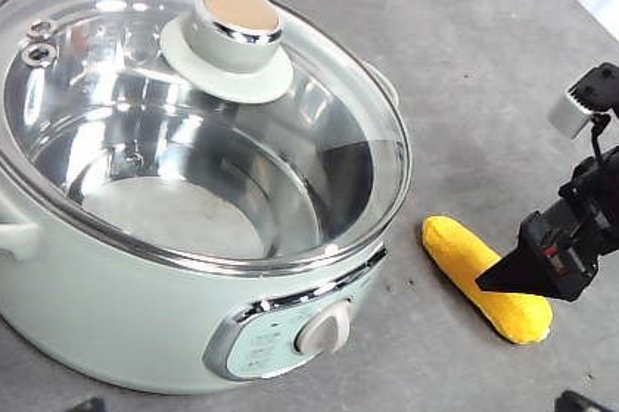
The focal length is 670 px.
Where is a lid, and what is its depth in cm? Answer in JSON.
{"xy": [168, 108], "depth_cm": 45.2}
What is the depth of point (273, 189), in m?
0.49
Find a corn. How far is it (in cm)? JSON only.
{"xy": [522, 317], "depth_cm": 51.5}
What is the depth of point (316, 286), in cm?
33.8
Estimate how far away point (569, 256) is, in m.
0.46
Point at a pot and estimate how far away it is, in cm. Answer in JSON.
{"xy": [184, 167], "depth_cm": 49.2}
